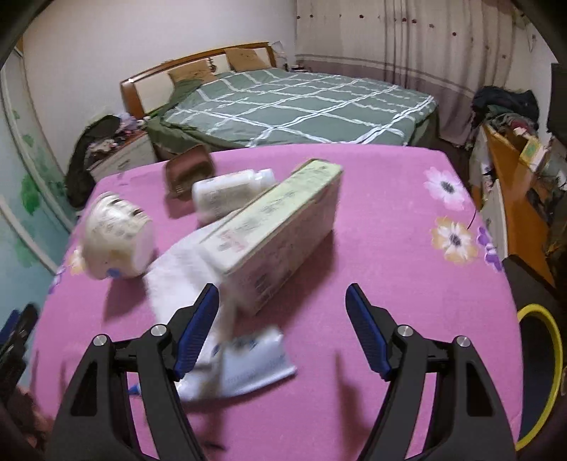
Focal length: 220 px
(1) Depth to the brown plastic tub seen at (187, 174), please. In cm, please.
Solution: 28.1 centimeters
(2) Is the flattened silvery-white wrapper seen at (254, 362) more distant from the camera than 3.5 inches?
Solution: Yes
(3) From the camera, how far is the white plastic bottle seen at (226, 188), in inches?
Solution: 8.1 inches
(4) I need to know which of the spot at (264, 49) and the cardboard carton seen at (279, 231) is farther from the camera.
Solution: The spot at (264, 49)
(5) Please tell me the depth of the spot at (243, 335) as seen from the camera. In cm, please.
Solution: 14.9 centimeters
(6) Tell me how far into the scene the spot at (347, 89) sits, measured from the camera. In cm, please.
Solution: 130.6 centimeters
